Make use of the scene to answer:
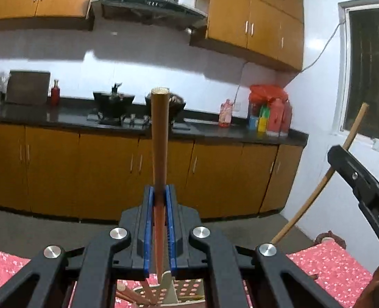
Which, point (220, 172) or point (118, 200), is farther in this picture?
point (220, 172)

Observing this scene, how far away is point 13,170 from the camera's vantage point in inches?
42.68

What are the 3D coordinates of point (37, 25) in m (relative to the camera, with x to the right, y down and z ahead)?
(-1.203, -1.036, 1.174)

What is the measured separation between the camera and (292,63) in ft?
5.982

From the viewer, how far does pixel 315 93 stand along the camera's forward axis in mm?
1765

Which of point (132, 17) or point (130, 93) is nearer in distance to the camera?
point (132, 17)

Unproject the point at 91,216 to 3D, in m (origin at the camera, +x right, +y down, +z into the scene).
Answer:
(-0.694, 0.467, 1.386)

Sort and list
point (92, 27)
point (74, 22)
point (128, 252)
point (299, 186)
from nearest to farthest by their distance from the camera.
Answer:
1. point (128, 252)
2. point (74, 22)
3. point (92, 27)
4. point (299, 186)

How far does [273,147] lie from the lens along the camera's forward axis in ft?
5.717

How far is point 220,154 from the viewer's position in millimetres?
1573

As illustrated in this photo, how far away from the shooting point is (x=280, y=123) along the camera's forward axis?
194.8 centimetres

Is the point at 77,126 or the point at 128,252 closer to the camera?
the point at 128,252

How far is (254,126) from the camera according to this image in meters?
2.066

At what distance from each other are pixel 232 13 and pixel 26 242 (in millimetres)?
2289

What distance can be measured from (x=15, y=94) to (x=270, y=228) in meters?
2.566

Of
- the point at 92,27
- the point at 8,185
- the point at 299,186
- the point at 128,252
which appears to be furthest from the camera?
the point at 299,186

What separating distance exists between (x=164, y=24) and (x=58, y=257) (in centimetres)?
192.2

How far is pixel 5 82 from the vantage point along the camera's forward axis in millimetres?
1239

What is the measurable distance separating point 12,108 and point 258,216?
93.72 inches

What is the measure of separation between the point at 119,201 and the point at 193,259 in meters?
1.460

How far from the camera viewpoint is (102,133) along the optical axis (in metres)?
1.238

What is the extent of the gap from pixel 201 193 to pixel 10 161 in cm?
140.5

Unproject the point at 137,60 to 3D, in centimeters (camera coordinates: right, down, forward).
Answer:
(-44.0, -80.6, 168.3)
